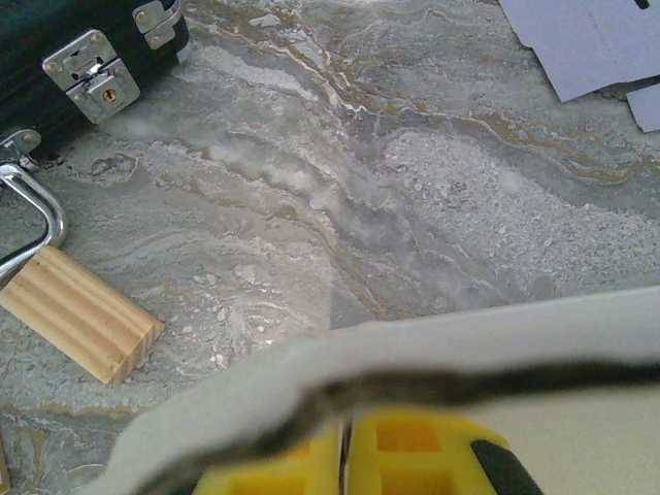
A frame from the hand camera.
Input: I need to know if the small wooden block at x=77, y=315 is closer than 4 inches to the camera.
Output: no
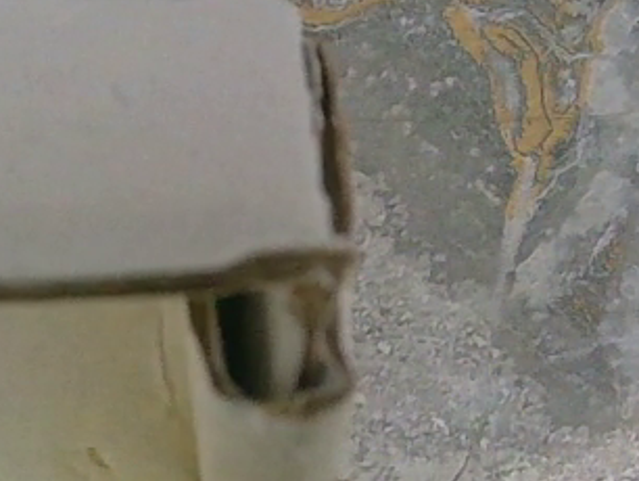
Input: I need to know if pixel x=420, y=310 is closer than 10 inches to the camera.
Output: yes
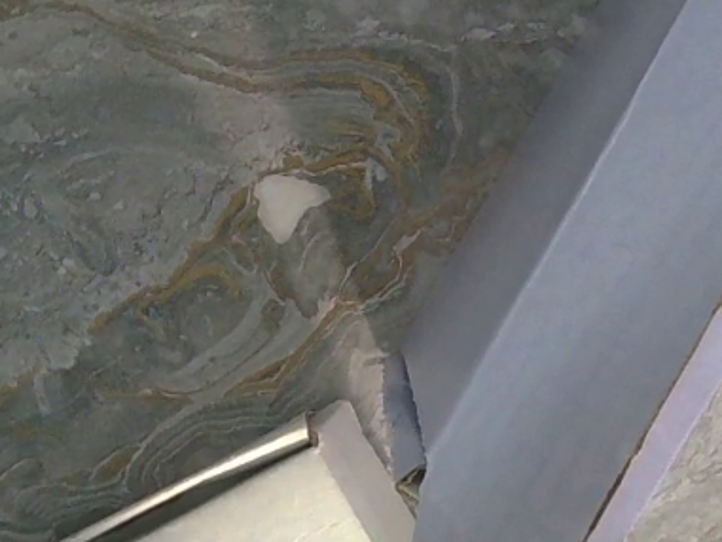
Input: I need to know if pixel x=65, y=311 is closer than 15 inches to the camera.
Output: yes
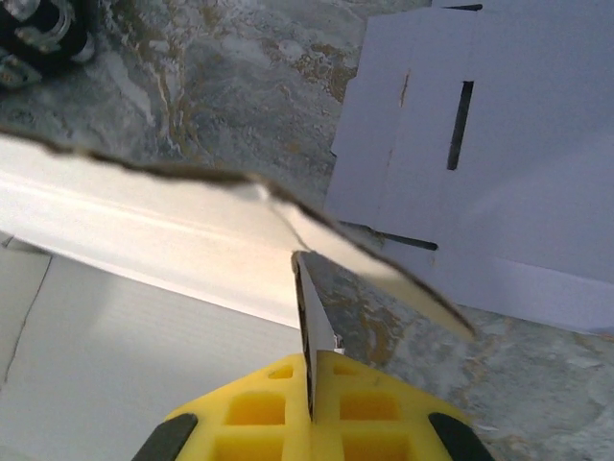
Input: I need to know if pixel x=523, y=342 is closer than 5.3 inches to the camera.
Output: no
